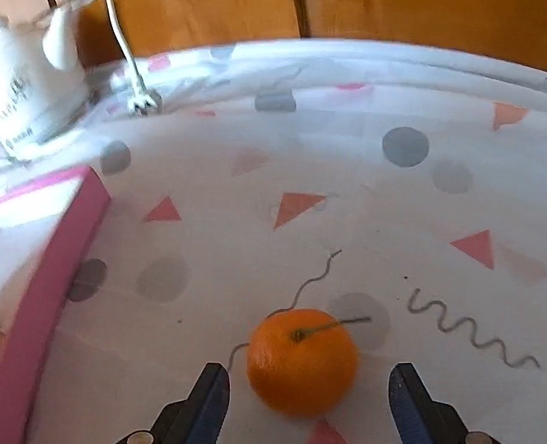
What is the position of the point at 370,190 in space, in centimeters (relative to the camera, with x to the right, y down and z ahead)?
(5.6, -1.9, 20.6)

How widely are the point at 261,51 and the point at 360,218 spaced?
0.798ft

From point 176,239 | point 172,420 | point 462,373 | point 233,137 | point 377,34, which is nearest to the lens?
point 172,420

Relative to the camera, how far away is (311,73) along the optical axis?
30.7 cm

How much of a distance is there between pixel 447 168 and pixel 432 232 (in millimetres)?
54

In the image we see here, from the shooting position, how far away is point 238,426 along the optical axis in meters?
0.125

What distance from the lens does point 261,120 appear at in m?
0.250

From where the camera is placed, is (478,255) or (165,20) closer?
(478,255)

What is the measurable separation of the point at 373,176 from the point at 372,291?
8.2 centimetres

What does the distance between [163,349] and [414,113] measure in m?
0.207

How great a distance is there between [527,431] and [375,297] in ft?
0.303

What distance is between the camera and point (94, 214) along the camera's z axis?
0.224 metres

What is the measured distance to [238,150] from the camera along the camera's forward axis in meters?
0.251

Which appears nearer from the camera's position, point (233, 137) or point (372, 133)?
point (372, 133)

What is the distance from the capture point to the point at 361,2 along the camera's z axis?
29.5 cm

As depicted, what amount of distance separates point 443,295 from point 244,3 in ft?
1.141

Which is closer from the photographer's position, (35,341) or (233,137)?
(35,341)

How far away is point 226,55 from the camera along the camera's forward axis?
36.2 cm

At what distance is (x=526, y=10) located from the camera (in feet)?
0.736

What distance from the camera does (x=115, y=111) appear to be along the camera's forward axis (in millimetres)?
383

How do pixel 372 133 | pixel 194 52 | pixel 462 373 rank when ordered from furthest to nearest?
pixel 194 52 → pixel 372 133 → pixel 462 373

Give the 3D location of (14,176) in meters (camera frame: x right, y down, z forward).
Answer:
(-0.289, -0.063, 0.325)

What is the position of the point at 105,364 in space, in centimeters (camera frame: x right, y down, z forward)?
(-8.5, 6.6, 15.4)
